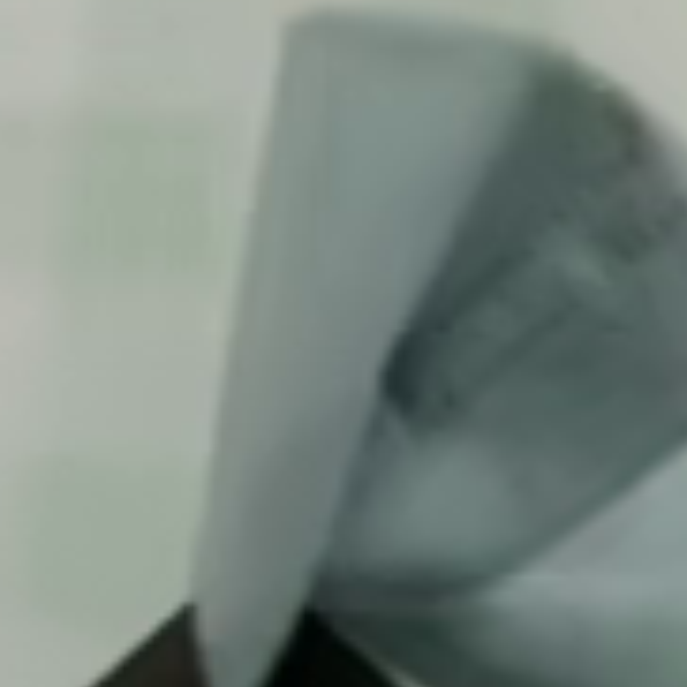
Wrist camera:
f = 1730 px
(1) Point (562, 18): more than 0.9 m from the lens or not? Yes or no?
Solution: no
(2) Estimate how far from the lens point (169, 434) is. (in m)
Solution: ~0.385 m
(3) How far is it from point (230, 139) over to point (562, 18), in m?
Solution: ~0.078 m
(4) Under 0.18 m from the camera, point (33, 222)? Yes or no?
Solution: no
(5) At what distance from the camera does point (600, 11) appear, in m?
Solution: ~0.366 m
